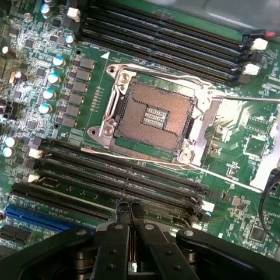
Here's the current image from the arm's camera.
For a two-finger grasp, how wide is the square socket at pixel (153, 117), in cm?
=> 5.8 cm
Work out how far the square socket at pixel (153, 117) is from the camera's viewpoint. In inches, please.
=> 7.8 in
